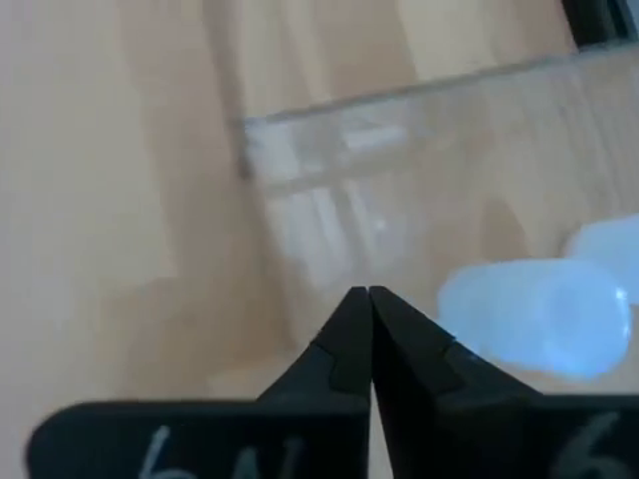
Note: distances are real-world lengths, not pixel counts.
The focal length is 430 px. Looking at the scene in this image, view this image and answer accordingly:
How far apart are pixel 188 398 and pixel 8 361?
79mm

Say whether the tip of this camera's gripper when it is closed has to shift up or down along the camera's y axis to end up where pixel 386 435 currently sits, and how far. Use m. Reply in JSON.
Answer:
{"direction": "down", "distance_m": 0.022}

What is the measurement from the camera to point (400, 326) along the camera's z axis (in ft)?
0.28

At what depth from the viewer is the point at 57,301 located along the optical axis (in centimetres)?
19.5

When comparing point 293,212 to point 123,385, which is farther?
point 123,385

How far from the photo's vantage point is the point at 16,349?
0.625 feet

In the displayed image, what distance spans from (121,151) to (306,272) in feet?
0.37

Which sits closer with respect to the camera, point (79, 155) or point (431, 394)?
point (431, 394)

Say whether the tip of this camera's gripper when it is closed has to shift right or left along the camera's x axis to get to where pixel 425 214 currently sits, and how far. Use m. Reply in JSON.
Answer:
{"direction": "right", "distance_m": 0.030}

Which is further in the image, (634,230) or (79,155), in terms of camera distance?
(79,155)

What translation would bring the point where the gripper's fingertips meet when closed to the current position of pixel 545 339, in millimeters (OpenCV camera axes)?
(46, 8, 2)

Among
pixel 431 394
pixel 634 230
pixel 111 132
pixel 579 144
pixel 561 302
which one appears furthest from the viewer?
pixel 111 132

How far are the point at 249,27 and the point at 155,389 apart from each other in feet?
0.59

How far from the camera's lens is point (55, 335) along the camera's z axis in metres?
0.19

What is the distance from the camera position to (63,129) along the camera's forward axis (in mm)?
204

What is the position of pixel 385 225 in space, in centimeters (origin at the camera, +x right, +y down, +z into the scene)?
(2.6, -0.5, 17.1)

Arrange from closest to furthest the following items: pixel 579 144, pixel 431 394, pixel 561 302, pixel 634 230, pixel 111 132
pixel 431 394
pixel 561 302
pixel 634 230
pixel 579 144
pixel 111 132

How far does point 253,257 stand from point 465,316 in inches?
4.07

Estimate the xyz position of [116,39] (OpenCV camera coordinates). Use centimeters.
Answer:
(-9.9, -9.8, 21.2)

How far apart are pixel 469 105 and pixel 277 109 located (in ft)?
0.30

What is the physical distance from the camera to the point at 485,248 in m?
0.17

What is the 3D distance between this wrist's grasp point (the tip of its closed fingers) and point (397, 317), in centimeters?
2.0

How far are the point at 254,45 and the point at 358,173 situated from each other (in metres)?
0.10

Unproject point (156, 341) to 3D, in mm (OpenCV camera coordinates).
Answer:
(-74, 46, 198)

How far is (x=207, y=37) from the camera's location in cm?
21.8

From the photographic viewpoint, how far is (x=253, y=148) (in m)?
0.17

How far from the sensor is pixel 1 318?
19.1cm
